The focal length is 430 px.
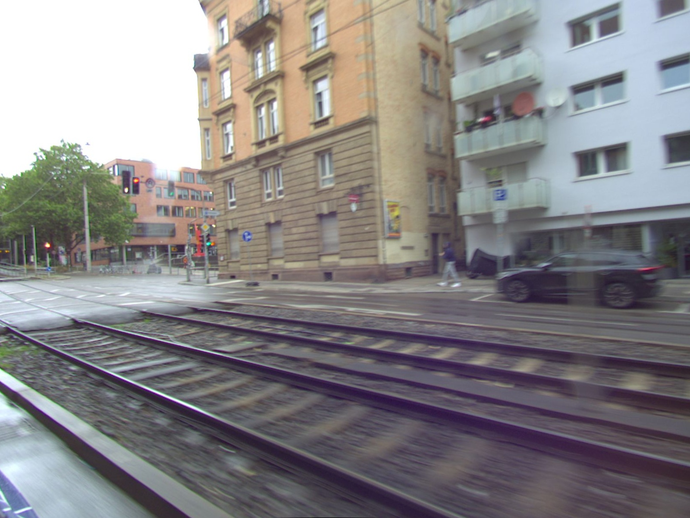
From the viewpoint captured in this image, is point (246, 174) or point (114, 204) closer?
point (246, 174)

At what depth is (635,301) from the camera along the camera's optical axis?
11.8 metres

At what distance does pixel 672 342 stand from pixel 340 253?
16329 mm

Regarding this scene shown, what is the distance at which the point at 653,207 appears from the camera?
1682 centimetres

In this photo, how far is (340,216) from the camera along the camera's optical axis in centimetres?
2235

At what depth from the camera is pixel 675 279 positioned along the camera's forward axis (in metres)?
17.6

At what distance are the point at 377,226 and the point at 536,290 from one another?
9084mm

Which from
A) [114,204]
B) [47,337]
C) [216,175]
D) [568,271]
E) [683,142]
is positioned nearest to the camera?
[47,337]

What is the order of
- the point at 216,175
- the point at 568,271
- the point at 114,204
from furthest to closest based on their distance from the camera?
the point at 114,204 → the point at 216,175 → the point at 568,271

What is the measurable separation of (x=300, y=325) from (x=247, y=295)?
10.3m

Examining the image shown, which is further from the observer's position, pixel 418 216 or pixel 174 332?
pixel 418 216

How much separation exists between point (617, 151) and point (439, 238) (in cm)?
990

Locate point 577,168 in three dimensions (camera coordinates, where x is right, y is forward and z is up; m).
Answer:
(9.84, 18.63, 3.72)

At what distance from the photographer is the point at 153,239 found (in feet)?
248

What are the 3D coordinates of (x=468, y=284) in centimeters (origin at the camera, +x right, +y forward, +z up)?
(561, 1975, -110)

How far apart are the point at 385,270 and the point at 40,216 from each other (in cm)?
5032

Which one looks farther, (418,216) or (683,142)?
(418,216)

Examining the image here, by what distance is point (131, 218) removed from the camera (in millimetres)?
63184

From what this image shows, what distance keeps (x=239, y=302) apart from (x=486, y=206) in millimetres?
11650

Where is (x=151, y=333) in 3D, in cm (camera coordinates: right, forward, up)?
(-458, 1001, -170)

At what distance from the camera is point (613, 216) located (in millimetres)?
17785

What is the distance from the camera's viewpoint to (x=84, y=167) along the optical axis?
5838 cm

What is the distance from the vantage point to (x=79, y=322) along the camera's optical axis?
11.4 meters
